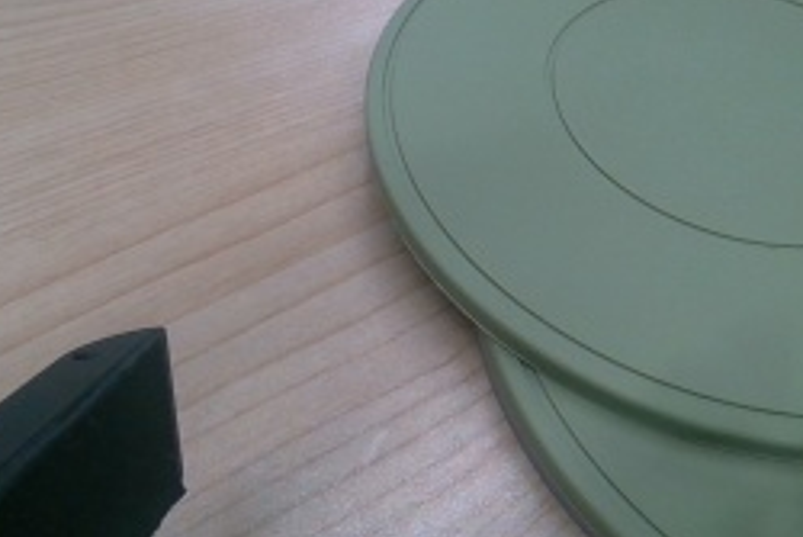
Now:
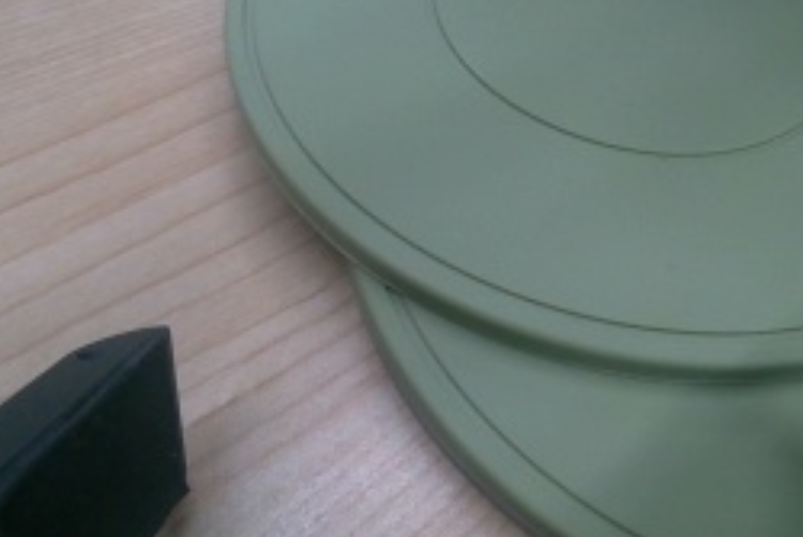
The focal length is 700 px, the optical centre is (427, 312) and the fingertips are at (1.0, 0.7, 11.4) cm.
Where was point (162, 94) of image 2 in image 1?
[302, 168]
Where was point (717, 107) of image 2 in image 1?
out of view
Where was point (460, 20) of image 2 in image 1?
[579, 110]
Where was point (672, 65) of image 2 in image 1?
[775, 160]
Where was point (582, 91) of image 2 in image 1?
[692, 181]
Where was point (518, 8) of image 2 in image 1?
[631, 99]
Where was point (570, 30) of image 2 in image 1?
[679, 122]
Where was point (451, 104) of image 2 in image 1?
[566, 182]
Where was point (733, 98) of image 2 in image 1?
out of view
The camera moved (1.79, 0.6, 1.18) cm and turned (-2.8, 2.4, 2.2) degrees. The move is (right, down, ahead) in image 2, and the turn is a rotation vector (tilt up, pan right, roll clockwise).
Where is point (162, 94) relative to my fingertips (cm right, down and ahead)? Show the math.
Match in image 1: (302, 168)
Lens distortion: small
Without the rotation = (302, 168) rotated by (2.8, -2.4, -2.2) degrees = (264, 136)
Disparity in x = 264 − 162 = 102 px
Pixels from centre = 264 − 427 = -163 px
Depth = (focal length × move right − pixels from centre × move ahead) ÷ disparity = (700 × 1.79 − (-163) × 1.18) ÷ 102 = (1253 − (-192.34)) ÷ 102 = 1445.34 ÷ 102 = 14.2 cm
Right of the camera = (x − centre x) × depth ÷ focal length = (162 − 427) × 14.2 ÷ 700 = -5.4 cm
Down from the camera = (y − centre y) × depth ÷ focal length = (94 − 312) × 14.2 ÷ 700 = -4.4 cm
Offset = (right, down, depth) − fingertips = (-5.4, -4.4, 14.2) − (1.0, 0.7, 11.4) = (-6.4, -5.1, 2.8) cm
Between the fingers? no
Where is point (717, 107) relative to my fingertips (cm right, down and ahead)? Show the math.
Match in image 1: out of view, so can't triangulate
Depth by eye ≈ 12.8 cm
Right of the camera = (x − centre x) × depth ÷ focal length = (717 − 427) × 12.8 ÷ 700 = 5.3 cm
Down from the camera = (y − centre y) × depth ÷ focal length = (107 − 312) × 12.8 ÷ 700 = -3.7 cm
Offset = (right, down, depth) − fingertips = (5.3, -3.7, 12.8) − (1.0, 0.7, 11.4) = (4.3, -4.4, 1.4) cm
Between the fingers? no
